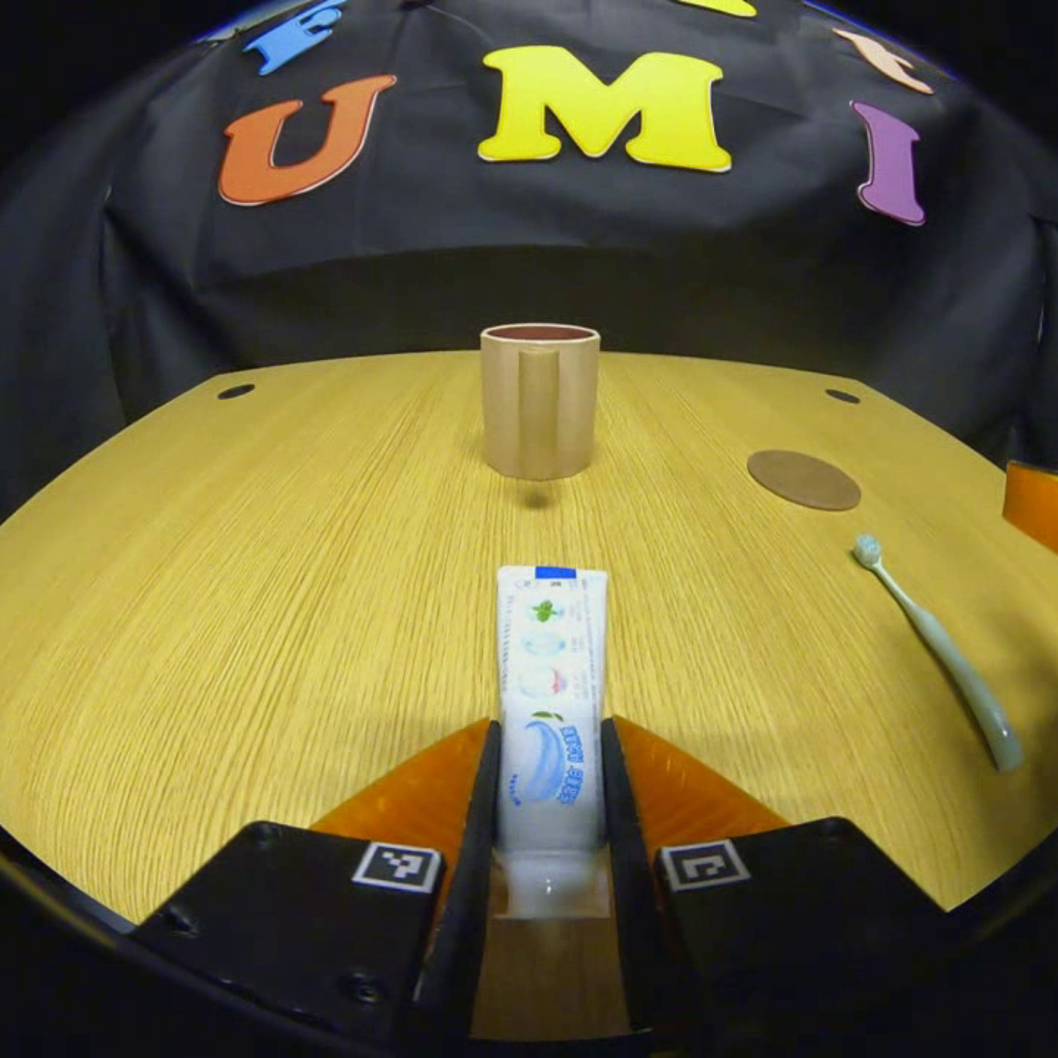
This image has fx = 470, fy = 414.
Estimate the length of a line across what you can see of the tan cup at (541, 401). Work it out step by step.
Actual size ≈ 6.9 cm
Edges: (482, 401), (595, 401)
Apparent size = 595 − 482 = 113 px
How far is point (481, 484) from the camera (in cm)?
29.2
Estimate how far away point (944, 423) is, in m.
0.609
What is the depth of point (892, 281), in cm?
47.0
